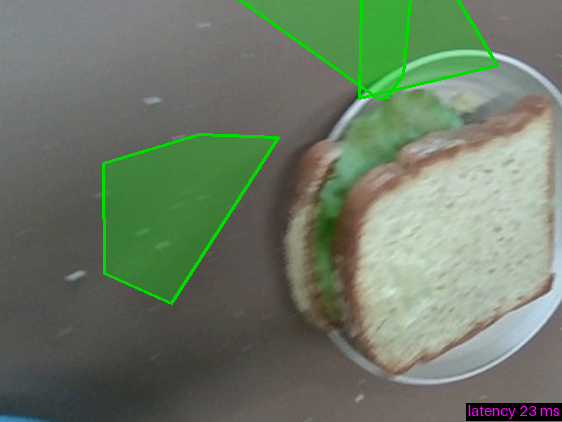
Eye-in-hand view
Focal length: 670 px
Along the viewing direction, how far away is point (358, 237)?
It's roughly 28.6 cm from the lens.
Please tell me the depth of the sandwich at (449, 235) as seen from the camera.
31.1 cm, roughly.
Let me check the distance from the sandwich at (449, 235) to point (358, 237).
Around 5.4 cm.
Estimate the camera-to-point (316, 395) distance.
Its depth is about 40.1 cm.
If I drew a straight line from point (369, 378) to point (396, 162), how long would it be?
They're about 16.7 cm apart.
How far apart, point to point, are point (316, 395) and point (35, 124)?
Best guess: 21.4 cm.
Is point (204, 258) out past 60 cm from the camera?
No.
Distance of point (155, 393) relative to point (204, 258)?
Best guess: 7.9 cm.
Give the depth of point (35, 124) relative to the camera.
Roughly 32.7 cm.
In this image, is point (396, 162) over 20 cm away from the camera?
Yes.
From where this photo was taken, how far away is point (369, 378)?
Point (369, 378) sits about 41.1 cm away.
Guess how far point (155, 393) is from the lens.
Close to 36.8 cm.
